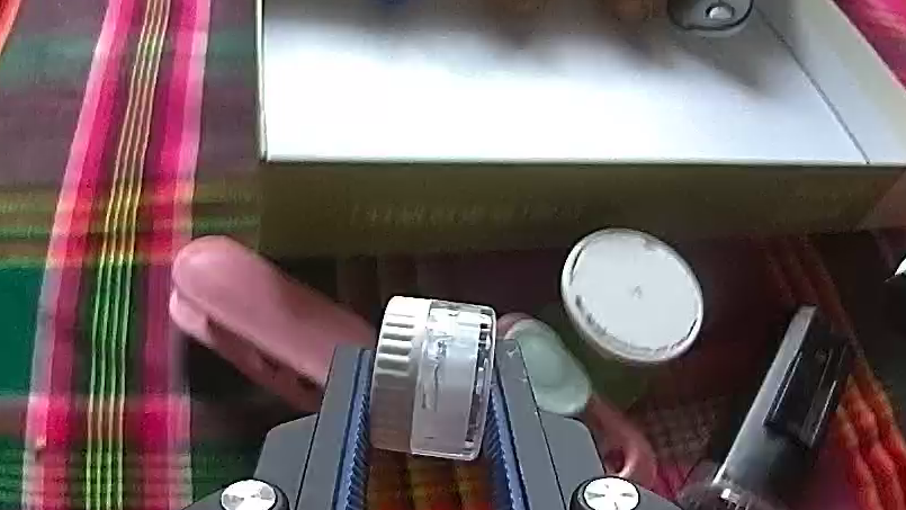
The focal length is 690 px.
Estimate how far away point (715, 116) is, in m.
0.244
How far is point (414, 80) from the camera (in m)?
0.224
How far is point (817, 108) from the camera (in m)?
0.264
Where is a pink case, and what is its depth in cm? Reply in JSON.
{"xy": [233, 303], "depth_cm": 13.7}
